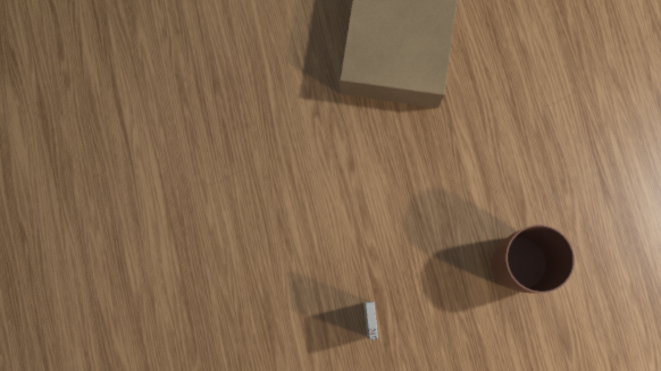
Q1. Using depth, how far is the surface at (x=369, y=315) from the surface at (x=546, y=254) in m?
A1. ~0.214 metres

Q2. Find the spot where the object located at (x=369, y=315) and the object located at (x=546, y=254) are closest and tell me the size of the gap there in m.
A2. ~0.135 metres

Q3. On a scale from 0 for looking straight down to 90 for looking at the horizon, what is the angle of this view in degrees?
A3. ~10°

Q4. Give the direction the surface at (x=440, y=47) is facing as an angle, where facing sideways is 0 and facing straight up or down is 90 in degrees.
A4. ~90°

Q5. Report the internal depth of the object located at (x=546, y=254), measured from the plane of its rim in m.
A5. ~0.080 metres

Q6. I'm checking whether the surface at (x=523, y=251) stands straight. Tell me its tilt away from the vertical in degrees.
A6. ~90°

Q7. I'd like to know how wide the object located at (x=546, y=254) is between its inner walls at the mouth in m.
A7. ~0.065 metres

